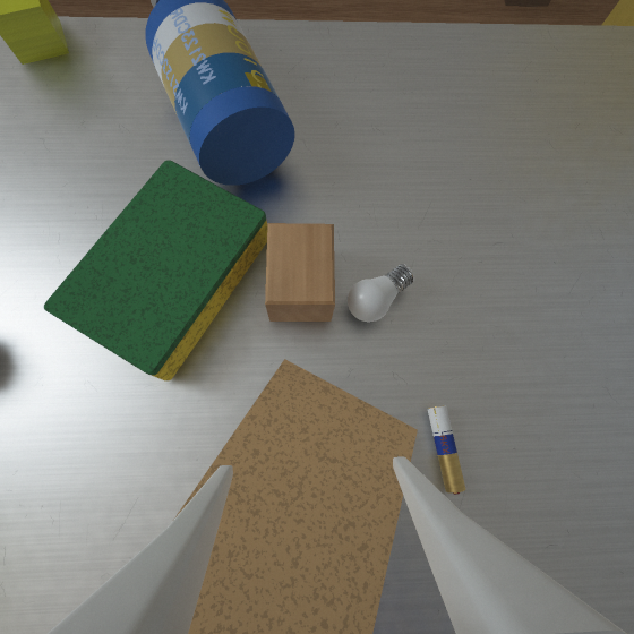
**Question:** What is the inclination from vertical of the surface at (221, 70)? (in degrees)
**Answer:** 90°.

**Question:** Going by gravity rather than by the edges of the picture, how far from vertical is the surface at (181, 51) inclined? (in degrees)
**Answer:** 61°.

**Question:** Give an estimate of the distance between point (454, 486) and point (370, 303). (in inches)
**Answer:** 4.1 inches.

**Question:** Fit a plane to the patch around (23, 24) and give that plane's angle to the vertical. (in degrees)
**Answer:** 0°.

